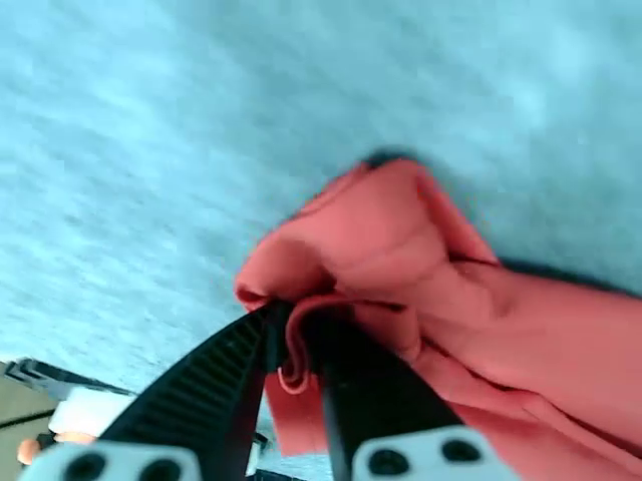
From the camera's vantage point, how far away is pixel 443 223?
0.083m

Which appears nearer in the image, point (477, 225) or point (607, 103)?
point (607, 103)

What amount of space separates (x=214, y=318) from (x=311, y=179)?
6.9 cm

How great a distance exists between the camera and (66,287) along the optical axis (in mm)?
136

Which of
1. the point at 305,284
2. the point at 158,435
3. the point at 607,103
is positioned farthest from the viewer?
the point at 305,284

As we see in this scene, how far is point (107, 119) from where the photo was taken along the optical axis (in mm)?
81

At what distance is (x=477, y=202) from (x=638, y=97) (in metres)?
0.028

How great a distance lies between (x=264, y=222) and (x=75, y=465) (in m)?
0.053

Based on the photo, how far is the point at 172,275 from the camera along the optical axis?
12.0 centimetres

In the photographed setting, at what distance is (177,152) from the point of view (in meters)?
0.084

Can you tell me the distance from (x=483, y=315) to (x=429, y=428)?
0.025 metres

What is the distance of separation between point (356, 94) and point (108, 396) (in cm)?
21.8

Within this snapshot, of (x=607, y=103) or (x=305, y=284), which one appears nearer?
(x=607, y=103)

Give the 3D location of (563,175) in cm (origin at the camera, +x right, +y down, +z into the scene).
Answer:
(4.0, -1.0, 7.3)

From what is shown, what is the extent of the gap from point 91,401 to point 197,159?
0.644 feet

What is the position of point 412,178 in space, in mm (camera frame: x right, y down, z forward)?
(17, -10, 78)

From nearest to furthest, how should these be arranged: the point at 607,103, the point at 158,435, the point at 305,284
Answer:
the point at 607,103, the point at 158,435, the point at 305,284

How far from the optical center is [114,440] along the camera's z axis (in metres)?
0.080

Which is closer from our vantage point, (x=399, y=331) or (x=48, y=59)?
(x=48, y=59)

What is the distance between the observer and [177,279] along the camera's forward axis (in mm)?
121

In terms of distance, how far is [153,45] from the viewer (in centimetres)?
6.8

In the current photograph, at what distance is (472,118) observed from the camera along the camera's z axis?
0.068 meters

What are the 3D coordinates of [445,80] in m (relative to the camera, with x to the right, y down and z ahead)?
(0.019, -0.022, 0.064)
